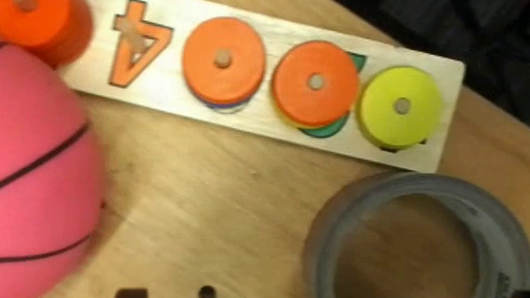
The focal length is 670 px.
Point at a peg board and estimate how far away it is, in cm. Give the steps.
Location: (178, 13)
Opposite edges: (236, 129), (263, 14)
Apparent span = √((263 - 236)² + (129 - 14)²) = 118 px
Actual span ≈ 5.3 cm
Depth = focal length × actual span / apparent span = 670 × 5.3 / 118 = 30.1 cm
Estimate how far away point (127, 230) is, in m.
0.33
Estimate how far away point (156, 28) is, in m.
0.31
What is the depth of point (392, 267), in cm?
32.7
